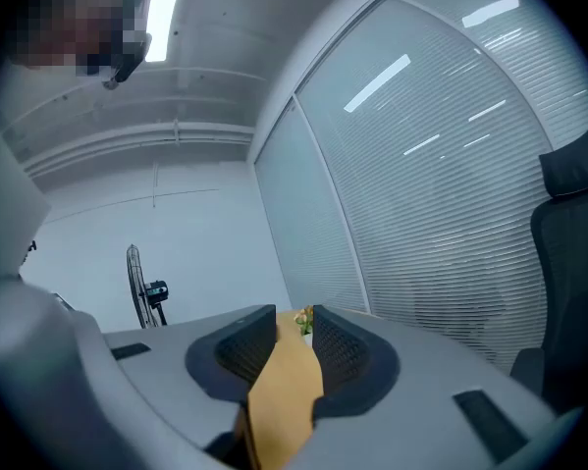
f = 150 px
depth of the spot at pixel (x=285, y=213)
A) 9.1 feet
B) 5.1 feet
B
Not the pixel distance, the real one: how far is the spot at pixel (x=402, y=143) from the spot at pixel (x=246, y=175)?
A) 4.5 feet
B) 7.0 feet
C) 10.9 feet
B
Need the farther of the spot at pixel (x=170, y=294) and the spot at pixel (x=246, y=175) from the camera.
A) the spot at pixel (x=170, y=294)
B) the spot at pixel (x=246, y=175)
B
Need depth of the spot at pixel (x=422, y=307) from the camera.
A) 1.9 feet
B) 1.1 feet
A
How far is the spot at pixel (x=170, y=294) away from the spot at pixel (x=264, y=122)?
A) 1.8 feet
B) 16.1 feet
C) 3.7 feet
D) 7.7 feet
D
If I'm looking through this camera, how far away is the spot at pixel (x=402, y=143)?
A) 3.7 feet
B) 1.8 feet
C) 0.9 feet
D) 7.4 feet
B
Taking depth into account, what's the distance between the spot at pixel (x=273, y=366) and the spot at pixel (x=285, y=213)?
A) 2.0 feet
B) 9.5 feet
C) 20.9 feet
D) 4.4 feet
D
